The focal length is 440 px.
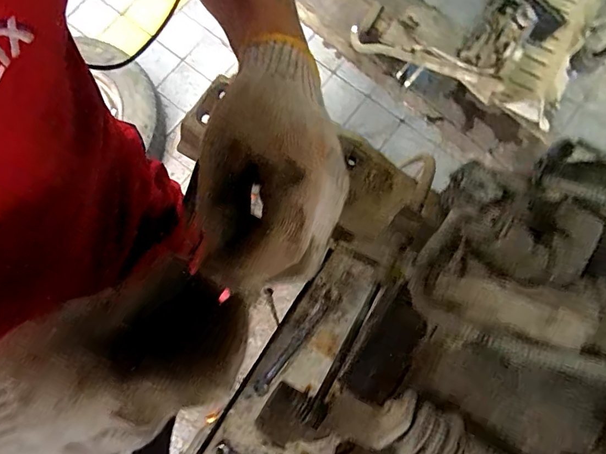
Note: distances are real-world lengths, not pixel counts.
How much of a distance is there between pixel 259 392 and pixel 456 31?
168.6cm

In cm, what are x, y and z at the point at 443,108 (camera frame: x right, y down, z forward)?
(49.6, -42.1, 160.2)

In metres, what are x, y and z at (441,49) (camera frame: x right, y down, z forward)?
(0.511, -0.658, 1.677)

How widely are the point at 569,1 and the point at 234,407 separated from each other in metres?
1.991

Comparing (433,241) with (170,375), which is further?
(433,241)

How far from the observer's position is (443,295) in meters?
0.307

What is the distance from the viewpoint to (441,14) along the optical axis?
179.9cm

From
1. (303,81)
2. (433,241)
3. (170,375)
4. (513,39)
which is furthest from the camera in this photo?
(513,39)

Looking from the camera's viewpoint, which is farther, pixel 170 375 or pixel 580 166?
pixel 580 166

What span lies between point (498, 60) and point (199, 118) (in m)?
1.399

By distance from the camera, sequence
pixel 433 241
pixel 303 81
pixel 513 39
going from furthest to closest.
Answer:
pixel 513 39 → pixel 433 241 → pixel 303 81

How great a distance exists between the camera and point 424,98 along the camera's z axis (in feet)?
5.304

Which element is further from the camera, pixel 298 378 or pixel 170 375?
pixel 298 378

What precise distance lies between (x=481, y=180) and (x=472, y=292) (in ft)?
0.253

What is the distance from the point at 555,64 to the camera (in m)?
1.643

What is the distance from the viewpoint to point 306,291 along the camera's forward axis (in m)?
0.610

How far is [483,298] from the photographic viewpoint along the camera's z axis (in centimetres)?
29.4

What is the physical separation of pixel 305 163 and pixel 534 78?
179.0cm

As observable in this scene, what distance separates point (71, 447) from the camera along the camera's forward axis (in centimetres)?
20.8

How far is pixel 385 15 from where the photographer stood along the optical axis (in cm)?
164.6

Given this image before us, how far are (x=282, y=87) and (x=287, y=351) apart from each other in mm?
417

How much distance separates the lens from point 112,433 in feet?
0.696

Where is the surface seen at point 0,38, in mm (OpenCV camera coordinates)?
(-148, -92, 208)
